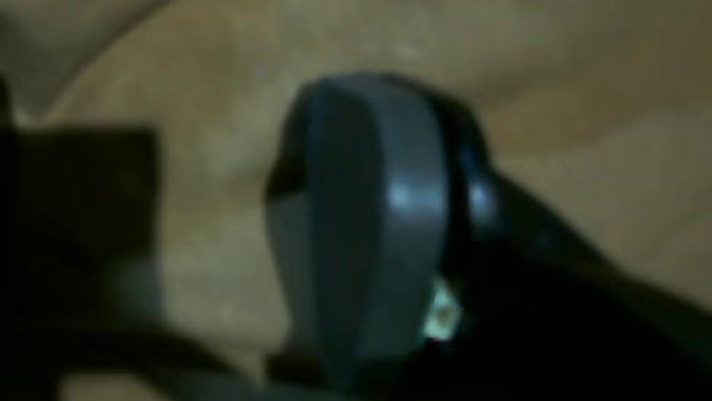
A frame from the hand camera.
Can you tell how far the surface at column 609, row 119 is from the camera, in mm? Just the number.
134
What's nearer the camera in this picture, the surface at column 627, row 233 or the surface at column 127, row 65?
surface at column 127, row 65
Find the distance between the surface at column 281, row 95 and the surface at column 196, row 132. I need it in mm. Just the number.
14
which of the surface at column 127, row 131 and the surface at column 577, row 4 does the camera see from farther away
surface at column 577, row 4
